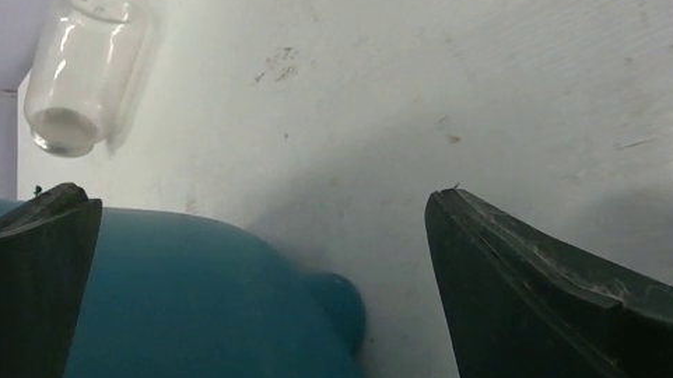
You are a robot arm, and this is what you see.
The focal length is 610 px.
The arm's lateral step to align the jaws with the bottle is 138 mm to the left.
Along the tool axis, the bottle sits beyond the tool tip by 295 mm.
